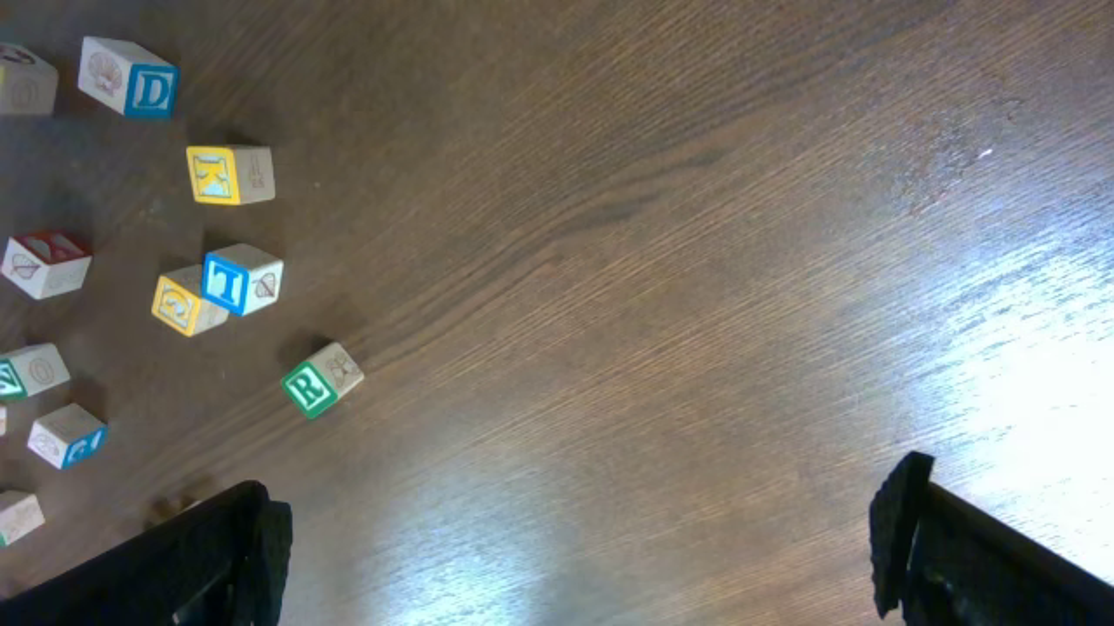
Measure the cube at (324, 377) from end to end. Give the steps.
Real span ≈ 4.3 cm
Endpoints: (294, 402), (351, 356)
Span in the image = √((351 - 294)² + (402 - 356)²) = 73 px
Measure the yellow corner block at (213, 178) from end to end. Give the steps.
Real span ≈ 3.0 cm
Endpoints: (209, 147), (217, 202)
Span in the image = √((217 - 209)² + (202 - 147)²) = 56 px
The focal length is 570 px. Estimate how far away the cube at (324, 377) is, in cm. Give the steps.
Distance = focal length × real span / span in the image = 570 × 4.3 / 73 = 33.6 cm
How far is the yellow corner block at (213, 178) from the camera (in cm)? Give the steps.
Distance = focal length × real span / span in the image = 570 × 3.0 / 56 = 30.5 cm
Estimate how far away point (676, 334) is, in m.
0.310
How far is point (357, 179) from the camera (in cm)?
32.3
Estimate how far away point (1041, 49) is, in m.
0.235
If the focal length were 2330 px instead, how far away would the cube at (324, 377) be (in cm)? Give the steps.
Distance = focal length × real span / span in the image = 2330 × 4.3 / 73 = 137.2 cm
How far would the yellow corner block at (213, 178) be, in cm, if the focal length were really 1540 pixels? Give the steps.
Distance = focal length × real span / span in the image = 1540 × 3.0 / 56 = 82.5 cm
